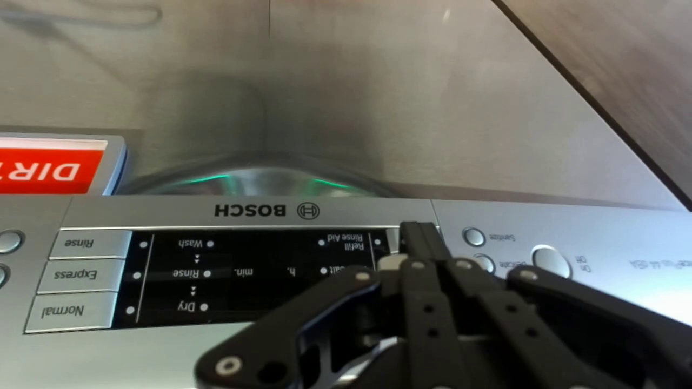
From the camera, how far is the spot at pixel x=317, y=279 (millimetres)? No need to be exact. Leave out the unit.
184

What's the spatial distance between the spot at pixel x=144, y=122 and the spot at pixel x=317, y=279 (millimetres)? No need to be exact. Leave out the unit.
158

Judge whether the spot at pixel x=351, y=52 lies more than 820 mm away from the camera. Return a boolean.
False

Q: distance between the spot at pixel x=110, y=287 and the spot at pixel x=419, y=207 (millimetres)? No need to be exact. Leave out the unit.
153

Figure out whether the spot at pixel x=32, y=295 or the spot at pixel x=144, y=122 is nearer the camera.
spot at pixel x=32, y=295

